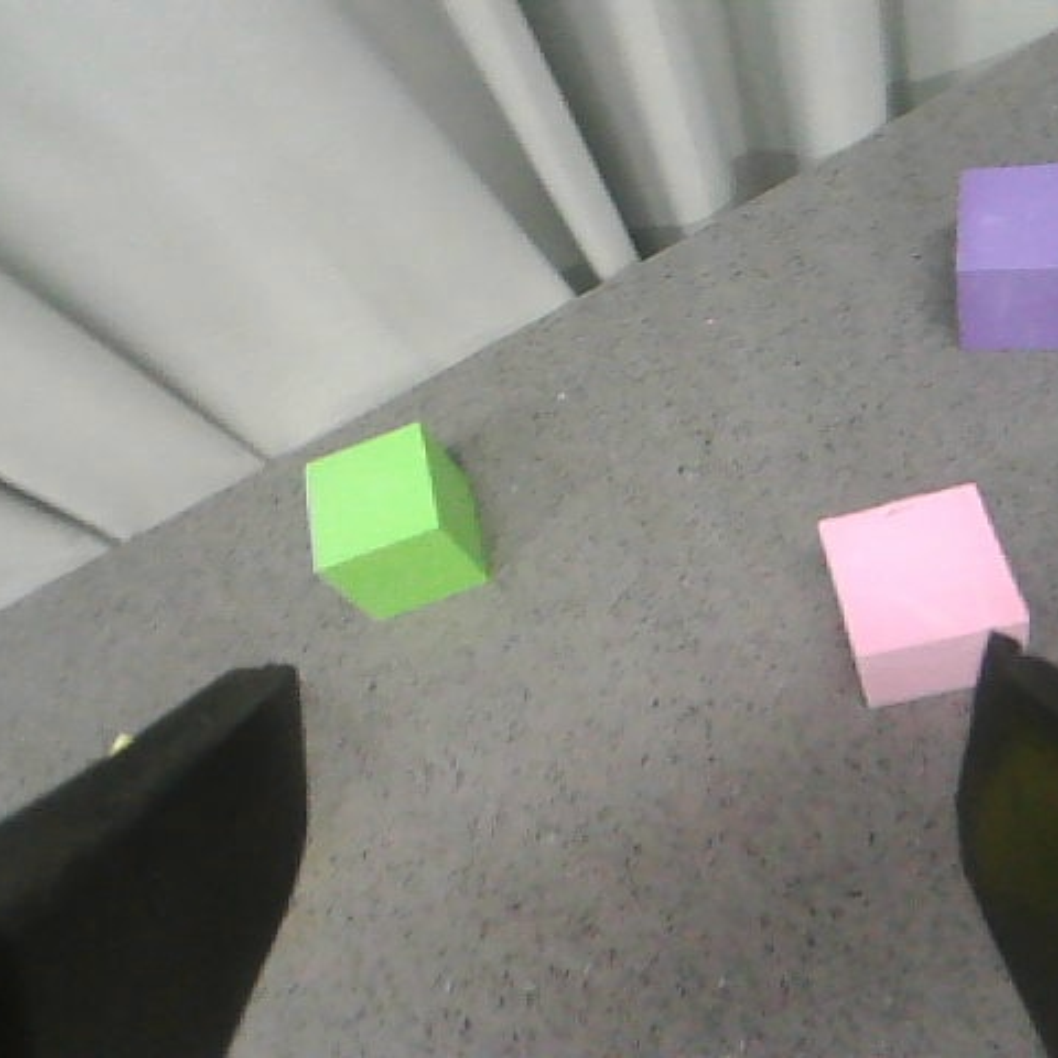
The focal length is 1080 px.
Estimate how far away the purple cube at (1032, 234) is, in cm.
47.1
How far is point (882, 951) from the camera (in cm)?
39.7
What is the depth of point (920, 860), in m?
0.409
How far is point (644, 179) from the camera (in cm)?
58.7
